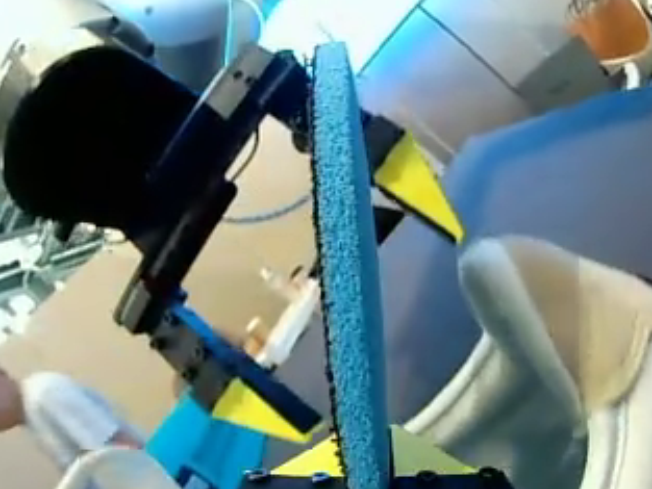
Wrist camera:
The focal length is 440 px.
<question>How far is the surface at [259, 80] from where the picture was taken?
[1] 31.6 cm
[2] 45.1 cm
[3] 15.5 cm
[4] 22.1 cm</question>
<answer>3</answer>
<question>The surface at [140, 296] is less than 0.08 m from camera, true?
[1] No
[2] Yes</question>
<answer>1</answer>
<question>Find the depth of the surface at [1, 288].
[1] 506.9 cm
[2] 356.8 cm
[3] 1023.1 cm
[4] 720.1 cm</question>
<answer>1</answer>
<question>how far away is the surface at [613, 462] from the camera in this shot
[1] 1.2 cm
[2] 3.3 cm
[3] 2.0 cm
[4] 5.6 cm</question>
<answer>4</answer>
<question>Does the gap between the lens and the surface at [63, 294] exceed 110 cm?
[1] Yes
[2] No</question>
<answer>1</answer>
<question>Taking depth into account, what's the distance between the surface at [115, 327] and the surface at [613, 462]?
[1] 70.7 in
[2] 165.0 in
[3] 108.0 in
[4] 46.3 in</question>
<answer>3</answer>
